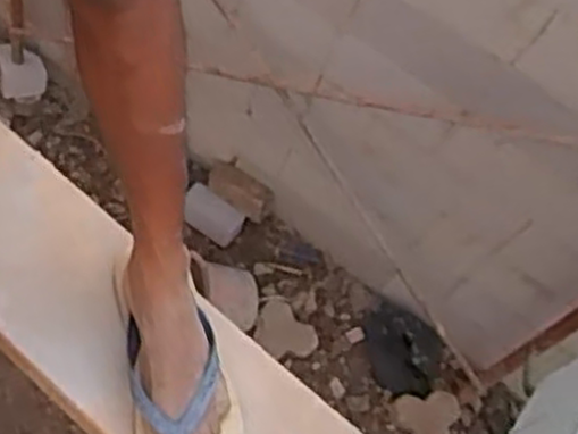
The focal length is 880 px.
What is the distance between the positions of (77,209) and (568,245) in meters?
1.45

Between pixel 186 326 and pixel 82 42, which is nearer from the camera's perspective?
pixel 82 42

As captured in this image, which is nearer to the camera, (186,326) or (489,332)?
(186,326)

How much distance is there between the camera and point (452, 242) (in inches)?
92.14

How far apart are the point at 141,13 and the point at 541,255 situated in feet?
5.76

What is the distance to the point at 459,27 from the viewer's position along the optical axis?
1.80 metres

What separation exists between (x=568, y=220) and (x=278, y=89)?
0.71 metres

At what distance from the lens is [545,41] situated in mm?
1704

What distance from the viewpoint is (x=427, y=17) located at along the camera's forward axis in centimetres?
182.7

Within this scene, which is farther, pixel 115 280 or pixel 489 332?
pixel 489 332

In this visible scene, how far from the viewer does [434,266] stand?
2371 millimetres

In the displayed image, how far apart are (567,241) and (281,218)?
883 mm

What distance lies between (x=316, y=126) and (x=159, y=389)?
1.44 metres

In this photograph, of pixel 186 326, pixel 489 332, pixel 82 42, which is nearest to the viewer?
pixel 82 42

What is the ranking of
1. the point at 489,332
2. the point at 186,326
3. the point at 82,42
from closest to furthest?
1. the point at 82,42
2. the point at 186,326
3. the point at 489,332

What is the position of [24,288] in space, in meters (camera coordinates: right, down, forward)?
(-0.284, 0.077, 0.922)

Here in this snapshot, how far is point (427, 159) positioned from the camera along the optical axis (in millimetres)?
2283

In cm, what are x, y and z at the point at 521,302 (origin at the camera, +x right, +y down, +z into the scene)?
(53.6, 19.5, 227.7)

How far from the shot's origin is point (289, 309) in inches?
107.29

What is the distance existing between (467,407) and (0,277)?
5.996 ft

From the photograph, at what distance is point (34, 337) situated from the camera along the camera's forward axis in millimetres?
900

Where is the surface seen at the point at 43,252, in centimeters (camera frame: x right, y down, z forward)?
(-26.9, 4.0, 94.3)

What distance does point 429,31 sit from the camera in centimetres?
185.0
